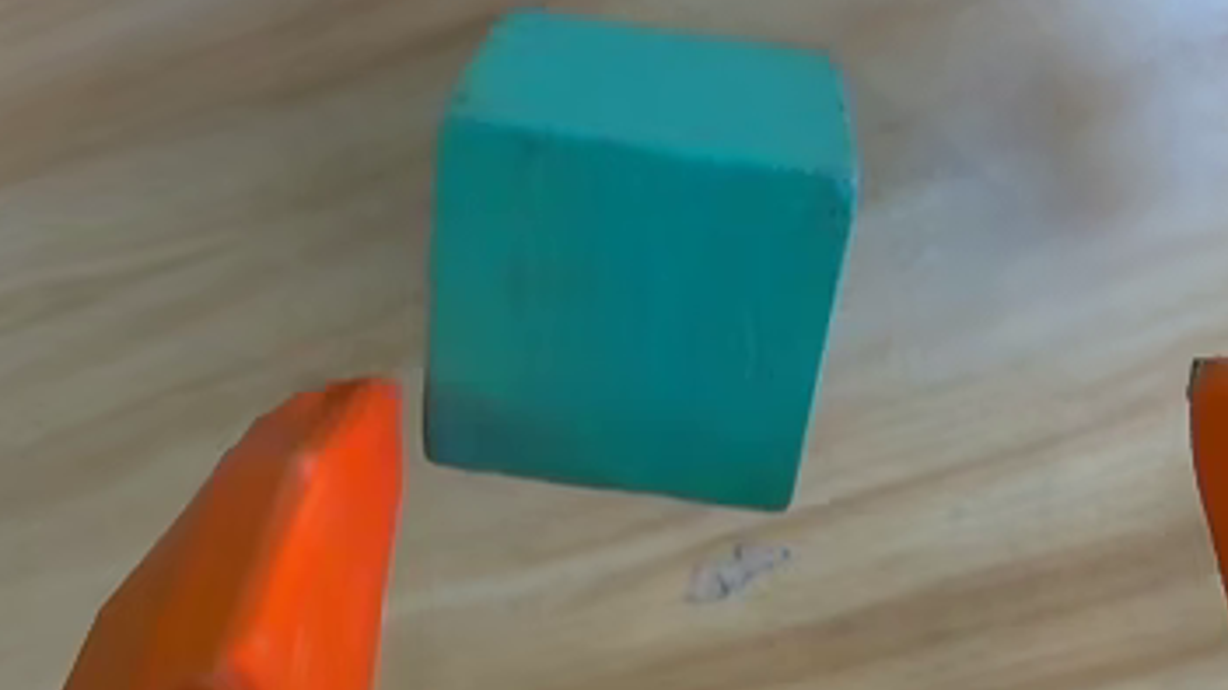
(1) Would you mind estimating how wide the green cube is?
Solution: 4.0 centimeters
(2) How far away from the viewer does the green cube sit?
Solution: 13.3 centimeters
